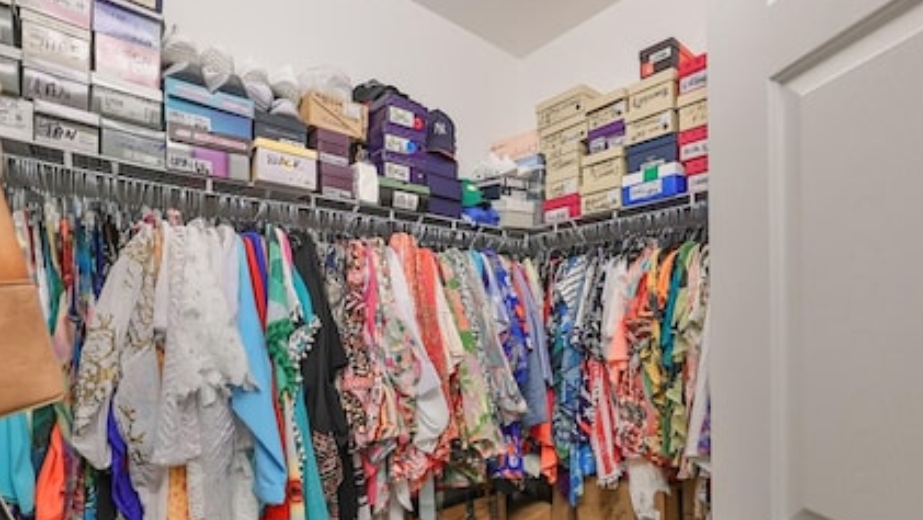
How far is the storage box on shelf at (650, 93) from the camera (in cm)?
170.8
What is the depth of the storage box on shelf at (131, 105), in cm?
119.9
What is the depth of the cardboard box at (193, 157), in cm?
128.8
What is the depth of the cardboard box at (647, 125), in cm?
171.9
